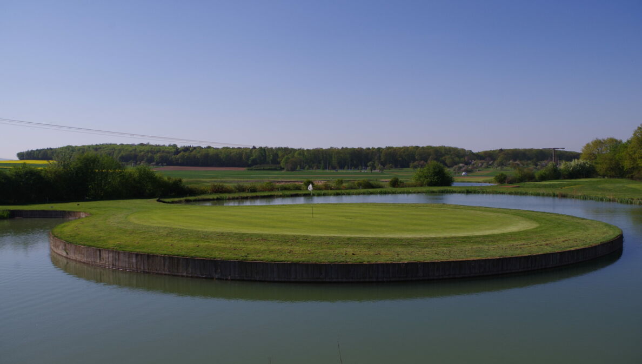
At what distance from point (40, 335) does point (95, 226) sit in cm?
1333

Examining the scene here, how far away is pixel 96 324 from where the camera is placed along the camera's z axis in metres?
12.9

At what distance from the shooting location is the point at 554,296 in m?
15.0

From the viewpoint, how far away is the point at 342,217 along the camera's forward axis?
2689 centimetres

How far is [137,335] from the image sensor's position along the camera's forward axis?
12172 mm

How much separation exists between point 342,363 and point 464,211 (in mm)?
23435

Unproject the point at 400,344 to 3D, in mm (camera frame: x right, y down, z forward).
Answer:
(1950, 3993, 11359)

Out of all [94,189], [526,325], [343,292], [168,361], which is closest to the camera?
[168,361]

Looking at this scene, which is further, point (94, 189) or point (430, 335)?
point (94, 189)

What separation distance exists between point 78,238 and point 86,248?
9.05 feet

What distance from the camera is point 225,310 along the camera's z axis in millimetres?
14039

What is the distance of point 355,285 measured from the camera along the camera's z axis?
1556 centimetres

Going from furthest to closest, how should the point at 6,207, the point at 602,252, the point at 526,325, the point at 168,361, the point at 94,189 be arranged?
1. the point at 94,189
2. the point at 6,207
3. the point at 602,252
4. the point at 526,325
5. the point at 168,361

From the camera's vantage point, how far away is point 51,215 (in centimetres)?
3528

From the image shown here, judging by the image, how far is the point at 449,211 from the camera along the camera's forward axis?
3112cm

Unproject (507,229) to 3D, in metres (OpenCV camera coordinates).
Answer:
(9.31, 2.38, 23.06)

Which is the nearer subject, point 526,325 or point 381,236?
point 526,325

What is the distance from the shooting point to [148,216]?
2755cm

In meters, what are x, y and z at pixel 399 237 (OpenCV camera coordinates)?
(3.43, 2.43, 20.14)

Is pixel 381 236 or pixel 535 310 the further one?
pixel 381 236

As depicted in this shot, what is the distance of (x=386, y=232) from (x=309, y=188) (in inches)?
254

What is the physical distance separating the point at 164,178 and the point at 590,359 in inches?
2010

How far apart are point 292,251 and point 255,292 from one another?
2.69 metres
